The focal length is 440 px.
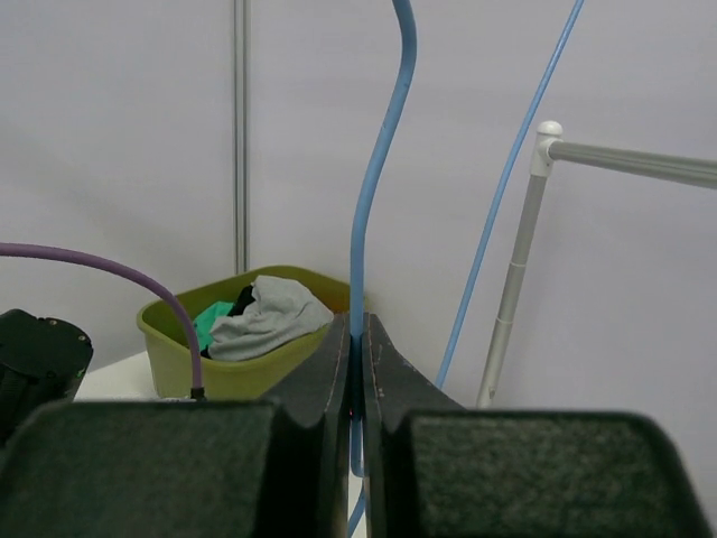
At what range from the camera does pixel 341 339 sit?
0.391ft

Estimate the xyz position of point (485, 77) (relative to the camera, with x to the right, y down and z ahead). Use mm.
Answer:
(197, -307, 679)

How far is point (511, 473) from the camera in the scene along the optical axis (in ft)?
0.100

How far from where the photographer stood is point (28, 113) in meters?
0.690

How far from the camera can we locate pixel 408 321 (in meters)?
0.874

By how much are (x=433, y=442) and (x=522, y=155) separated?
2.339ft

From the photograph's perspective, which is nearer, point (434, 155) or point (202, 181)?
point (434, 155)

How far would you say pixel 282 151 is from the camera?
0.969 meters

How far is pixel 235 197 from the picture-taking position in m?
1.064

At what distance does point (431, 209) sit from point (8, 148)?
27.44 inches

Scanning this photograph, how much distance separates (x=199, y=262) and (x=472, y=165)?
0.665 meters

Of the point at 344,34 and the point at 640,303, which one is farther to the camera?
the point at 344,34

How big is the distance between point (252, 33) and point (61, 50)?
0.383m

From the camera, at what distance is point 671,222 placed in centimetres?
57.8

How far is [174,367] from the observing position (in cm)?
66.1

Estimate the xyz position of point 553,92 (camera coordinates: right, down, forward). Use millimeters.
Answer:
(279, -262, 624)

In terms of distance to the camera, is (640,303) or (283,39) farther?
(283,39)
